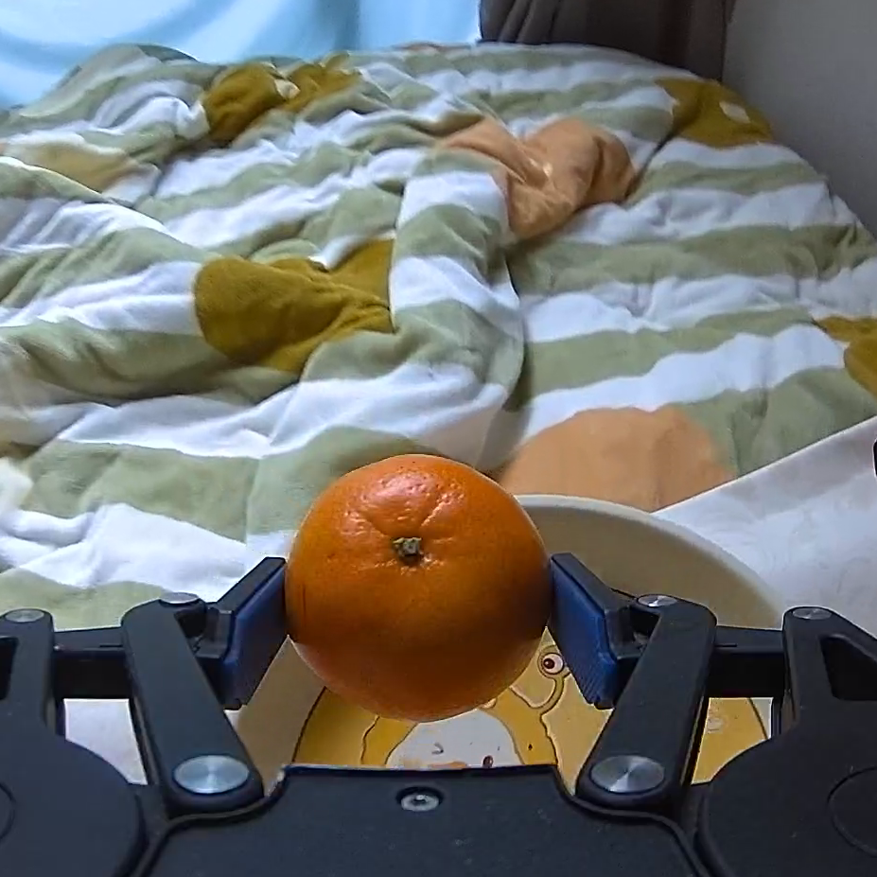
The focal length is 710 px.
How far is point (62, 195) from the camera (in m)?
0.661
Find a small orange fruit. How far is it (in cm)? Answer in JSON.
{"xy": [417, 580], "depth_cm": 12.1}
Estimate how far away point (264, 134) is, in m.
0.828
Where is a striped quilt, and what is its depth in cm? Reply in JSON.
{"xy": [65, 354], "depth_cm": 53.4}
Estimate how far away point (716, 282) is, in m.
0.650
